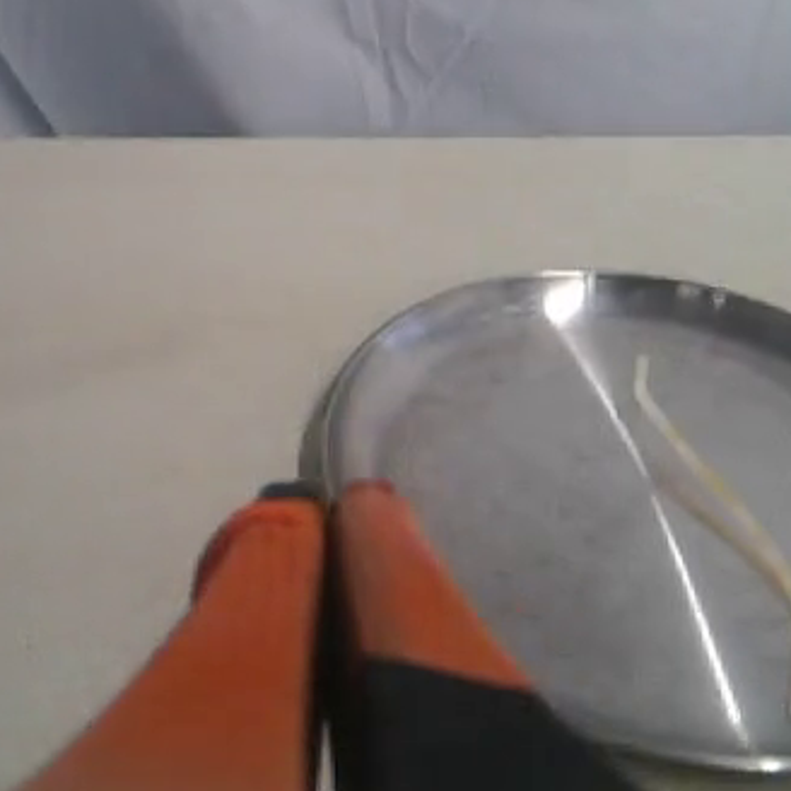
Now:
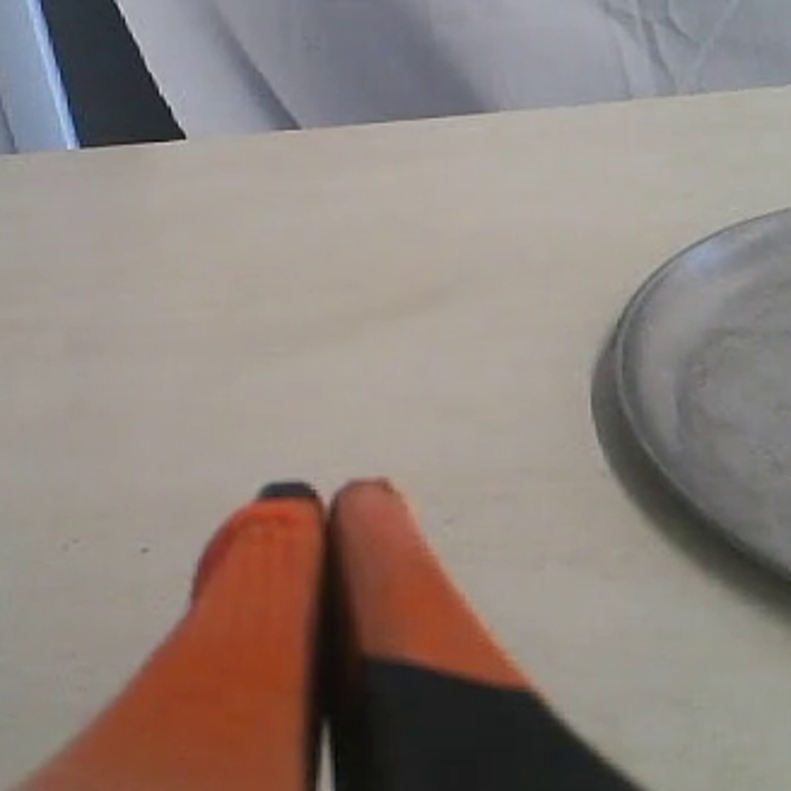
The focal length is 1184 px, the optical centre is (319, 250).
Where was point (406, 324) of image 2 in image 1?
[132, 375]
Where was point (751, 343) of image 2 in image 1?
[446, 414]
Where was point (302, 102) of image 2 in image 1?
[49, 98]
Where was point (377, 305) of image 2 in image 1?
[105, 351]
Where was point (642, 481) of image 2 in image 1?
hidden
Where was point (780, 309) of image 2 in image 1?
[474, 379]
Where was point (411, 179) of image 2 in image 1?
[149, 210]
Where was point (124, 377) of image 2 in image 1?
out of view
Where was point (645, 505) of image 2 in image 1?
hidden
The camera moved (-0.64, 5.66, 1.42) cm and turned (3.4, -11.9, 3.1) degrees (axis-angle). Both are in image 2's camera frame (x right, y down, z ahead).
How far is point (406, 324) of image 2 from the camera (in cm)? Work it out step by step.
In image 1: (132, 375)
Lens distortion: small
With the camera's turn undone = (132, 375) rotated by (-3.4, 11.9, -3.1) degrees = (388, 448)
Parallax in y = 448 - 324 = 124 px
Pixels from centre = 448 - 250 = 198 px
Depth = (focal length × move down - pixels from centre × move ahead) / parallax = (1184 × 5.66 - 198 × 1.42) / 124 = (6701.44 - 281.16) / 124 = 6420.28 / 124 = 51.8 cm
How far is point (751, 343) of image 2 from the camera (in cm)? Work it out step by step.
In image 1: (446, 414)
Lens distortion: small
With the camera's turn undone = (446, 414) rotated by (-3.4, 11.9, -3.1) degrees = (718, 481)
Parallax in y = 481 - 343 = 138 px
Pixels from centre = 481 - 250 = 231 px
Depth = (focal length × move down - pixels from centre × move ahead) / parallax = (1184 × 5.66 - 231 × 1.42) / 138 = (6701.44 - 328.02) / 138 = 6373.42 / 138 = 46.2 cm
